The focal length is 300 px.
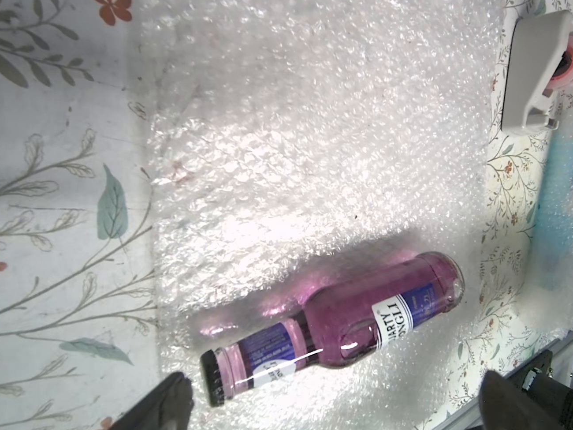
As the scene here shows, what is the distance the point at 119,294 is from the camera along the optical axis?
0.572 feet

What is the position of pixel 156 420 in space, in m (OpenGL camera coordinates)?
(-0.033, -0.051, -0.084)

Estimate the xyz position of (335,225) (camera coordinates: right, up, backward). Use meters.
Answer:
(0.040, -0.008, -0.230)

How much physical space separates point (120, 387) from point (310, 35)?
0.229 m

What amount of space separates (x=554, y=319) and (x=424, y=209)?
30.4 centimetres

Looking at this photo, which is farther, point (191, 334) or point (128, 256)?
point (191, 334)

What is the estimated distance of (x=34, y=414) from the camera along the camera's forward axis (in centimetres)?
16.7

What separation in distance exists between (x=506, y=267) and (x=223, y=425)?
0.396 m

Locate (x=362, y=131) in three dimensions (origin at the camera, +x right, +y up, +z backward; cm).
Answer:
(6.1, 6.1, -22.8)

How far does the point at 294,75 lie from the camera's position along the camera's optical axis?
0.642 feet

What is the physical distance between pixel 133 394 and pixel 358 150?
208mm

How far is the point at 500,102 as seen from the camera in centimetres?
31.1

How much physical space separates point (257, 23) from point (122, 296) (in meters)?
0.163

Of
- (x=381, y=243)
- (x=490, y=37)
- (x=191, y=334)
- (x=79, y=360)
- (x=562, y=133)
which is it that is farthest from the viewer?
(x=562, y=133)

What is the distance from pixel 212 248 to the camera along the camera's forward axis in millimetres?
192

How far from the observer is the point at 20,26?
0.143m

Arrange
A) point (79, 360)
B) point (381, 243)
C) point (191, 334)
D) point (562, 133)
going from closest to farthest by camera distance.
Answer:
1. point (79, 360)
2. point (191, 334)
3. point (381, 243)
4. point (562, 133)

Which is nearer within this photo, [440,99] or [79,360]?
[79,360]

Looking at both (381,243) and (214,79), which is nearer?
(214,79)

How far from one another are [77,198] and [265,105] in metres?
0.108

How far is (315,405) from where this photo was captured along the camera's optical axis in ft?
0.824

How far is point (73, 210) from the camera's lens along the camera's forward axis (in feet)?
0.525

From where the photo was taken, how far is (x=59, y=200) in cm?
15.7
